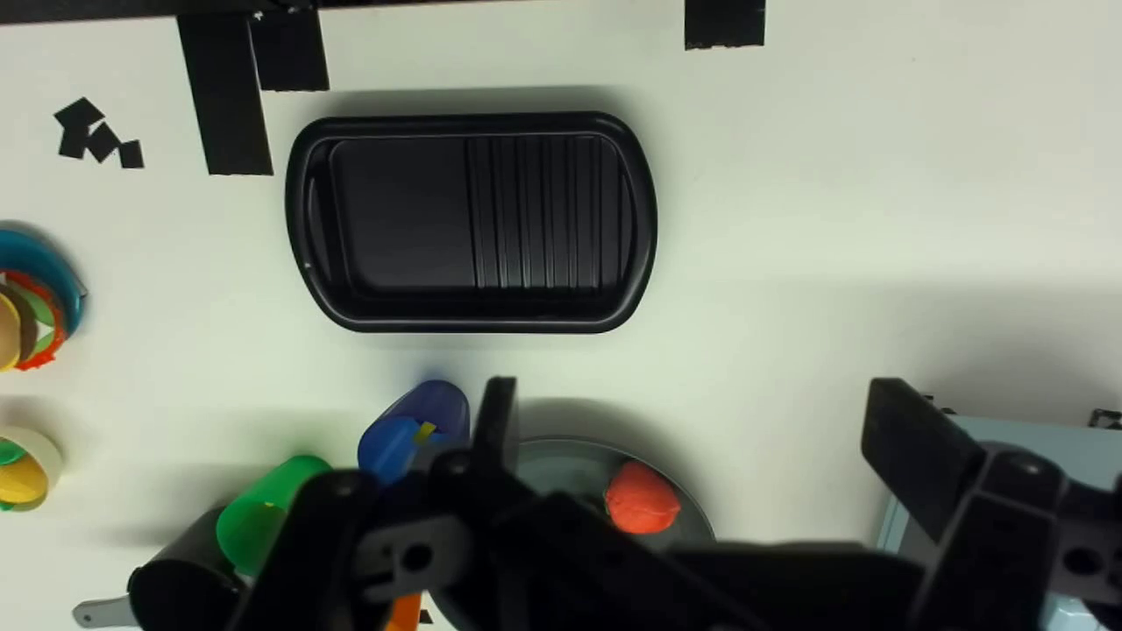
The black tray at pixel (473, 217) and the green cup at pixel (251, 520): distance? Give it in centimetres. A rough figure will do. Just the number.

29

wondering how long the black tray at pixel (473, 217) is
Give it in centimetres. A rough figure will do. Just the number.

26

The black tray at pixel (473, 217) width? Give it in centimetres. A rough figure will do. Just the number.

15

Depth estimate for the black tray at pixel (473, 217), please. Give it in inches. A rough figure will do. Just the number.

18

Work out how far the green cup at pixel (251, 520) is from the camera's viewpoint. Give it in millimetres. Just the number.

503

